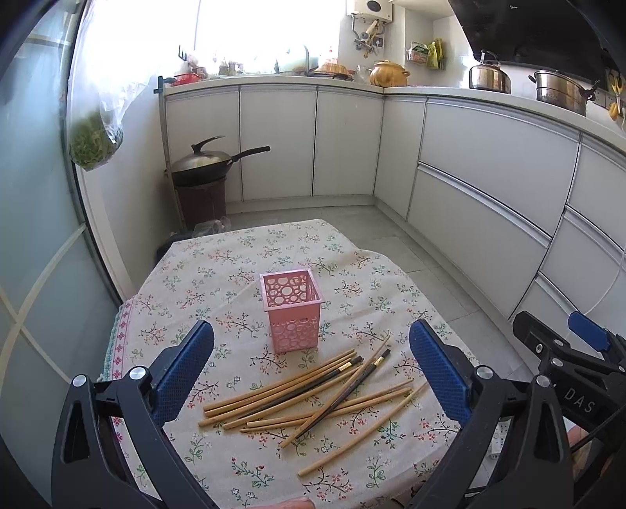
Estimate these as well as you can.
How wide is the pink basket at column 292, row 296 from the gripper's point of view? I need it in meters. I'd estimate 0.068 m.
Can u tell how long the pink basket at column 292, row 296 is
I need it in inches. Approximately 4.7 in.
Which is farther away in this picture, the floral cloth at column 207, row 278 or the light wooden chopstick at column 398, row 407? The floral cloth is the more distant one.
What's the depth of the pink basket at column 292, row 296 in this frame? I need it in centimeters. Around 37.6 cm.
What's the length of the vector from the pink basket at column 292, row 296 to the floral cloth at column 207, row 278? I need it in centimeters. That's roughly 21.5 cm.
